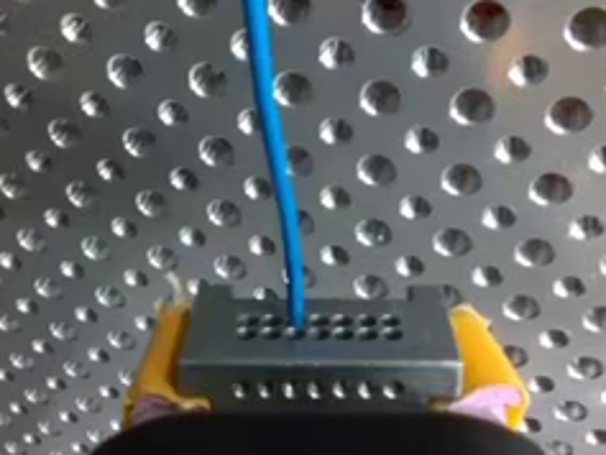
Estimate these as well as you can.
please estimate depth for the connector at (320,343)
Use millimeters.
About 114 mm.

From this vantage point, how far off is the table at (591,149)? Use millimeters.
About 168 mm.

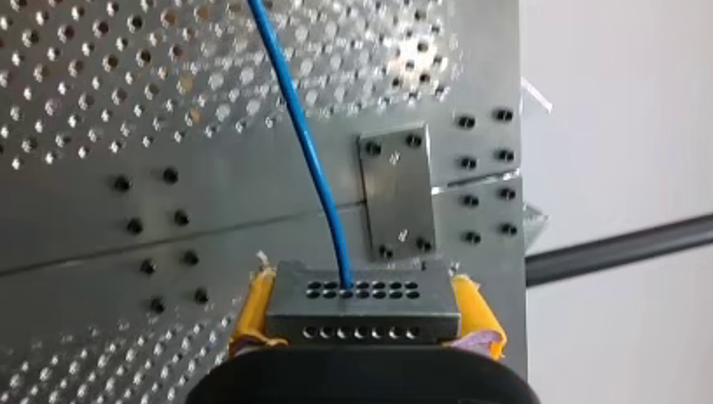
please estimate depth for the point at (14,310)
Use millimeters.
About 358 mm.

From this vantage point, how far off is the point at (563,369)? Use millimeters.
About 504 mm.

